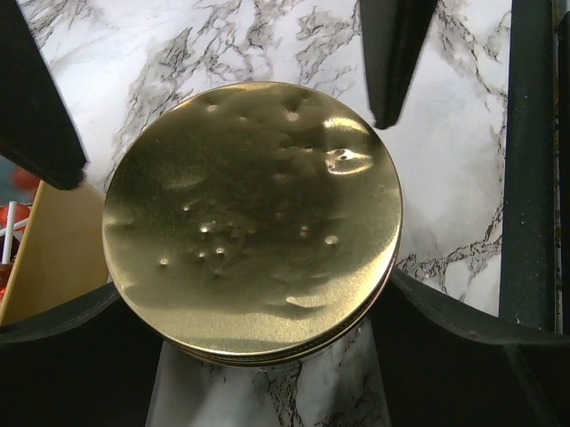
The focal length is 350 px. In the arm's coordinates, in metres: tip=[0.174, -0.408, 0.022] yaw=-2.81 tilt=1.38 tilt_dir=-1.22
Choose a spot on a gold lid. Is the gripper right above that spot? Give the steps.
Gold lid: at (252, 218)
Going straight down, the gripper lands at: (272, 261)
Gap right in the image: about 0.005 m, ignoring height (the point only appears left of the landing spot because of the viewpoint)
Gap up in the image: about -0.011 m, ignoring height (the point only appears above the landing spot because of the viewpoint)
Image right, in the arm's axes = (cos(yaw), sin(yaw)) = (cos(-2.81), sin(-2.81)) = (-0.946, -0.326)
Image up, in the arm's axes = (-sin(yaw), cos(yaw)) = (0.326, -0.946)
Move = gap right * image right + gap up * image up = 0.005 * (-0.946, -0.326) + (-0.011) * (0.326, -0.946) = (-0.008, 0.009) m
New position = tip + move = (0.174, -0.408) + (-0.008, 0.009) = (0.166, -0.399) m
Distance to move = sqrt((-0.008)^2 + 0.009^2) = 0.012 m
Lined up (within 0.02 m)? 0.012 < 0.02, so yes
